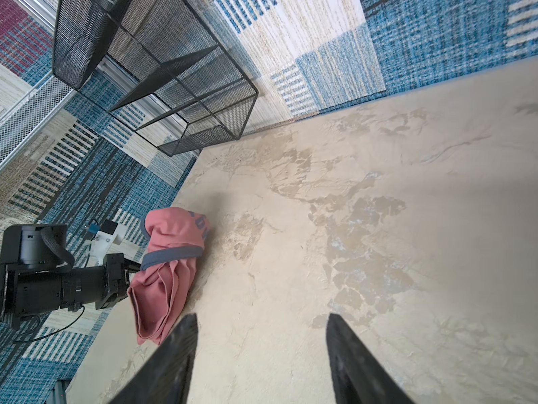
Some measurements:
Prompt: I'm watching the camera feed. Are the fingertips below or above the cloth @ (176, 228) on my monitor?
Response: Below.

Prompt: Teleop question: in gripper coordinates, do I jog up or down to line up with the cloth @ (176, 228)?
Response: Down.

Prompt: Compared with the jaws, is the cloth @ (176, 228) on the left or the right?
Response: Left.

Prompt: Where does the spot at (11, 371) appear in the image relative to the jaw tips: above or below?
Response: Below.

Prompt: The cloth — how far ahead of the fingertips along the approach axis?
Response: 28.3 cm.

